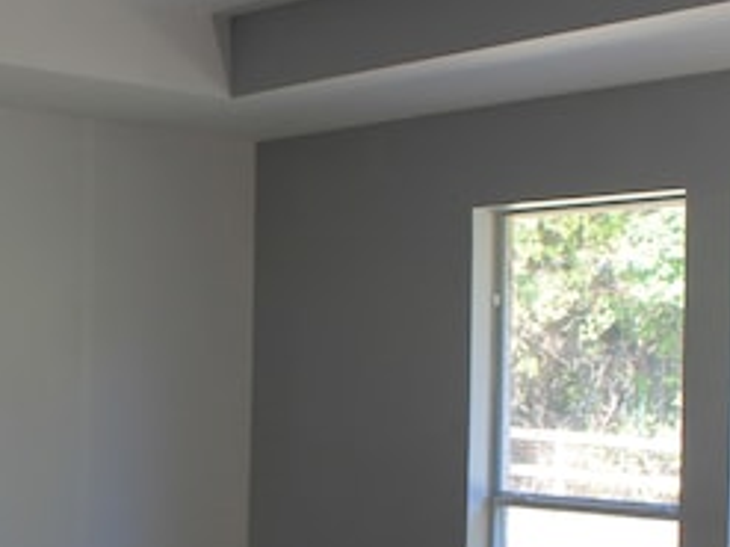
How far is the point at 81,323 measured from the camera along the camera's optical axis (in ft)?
18.8

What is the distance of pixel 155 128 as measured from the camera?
5.97 metres

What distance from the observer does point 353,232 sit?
19.5 feet

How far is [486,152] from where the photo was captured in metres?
5.53

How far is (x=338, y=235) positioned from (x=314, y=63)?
1.04 m

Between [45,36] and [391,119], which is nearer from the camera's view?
[45,36]

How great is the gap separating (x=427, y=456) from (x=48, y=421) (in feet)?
4.71

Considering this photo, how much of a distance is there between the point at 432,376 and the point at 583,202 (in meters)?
0.86

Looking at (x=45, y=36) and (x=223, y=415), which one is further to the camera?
(x=223, y=415)

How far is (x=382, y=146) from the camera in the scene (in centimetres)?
587

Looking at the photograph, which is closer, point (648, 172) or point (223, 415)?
point (648, 172)

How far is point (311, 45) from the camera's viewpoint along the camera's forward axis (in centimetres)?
513

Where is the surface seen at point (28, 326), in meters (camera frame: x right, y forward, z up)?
(-1.27, 5.54, -0.20)

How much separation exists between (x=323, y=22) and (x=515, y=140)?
84 centimetres

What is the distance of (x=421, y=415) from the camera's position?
5.66m

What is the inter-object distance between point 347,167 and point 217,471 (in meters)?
1.36

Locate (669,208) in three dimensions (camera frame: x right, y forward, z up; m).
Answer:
(0.99, 5.15, 0.21)

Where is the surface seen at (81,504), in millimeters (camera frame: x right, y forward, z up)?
(-1094, 5668, -891)

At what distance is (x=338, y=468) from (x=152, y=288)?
1035 millimetres

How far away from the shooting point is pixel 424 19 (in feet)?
15.7

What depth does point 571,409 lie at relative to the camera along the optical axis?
5377mm
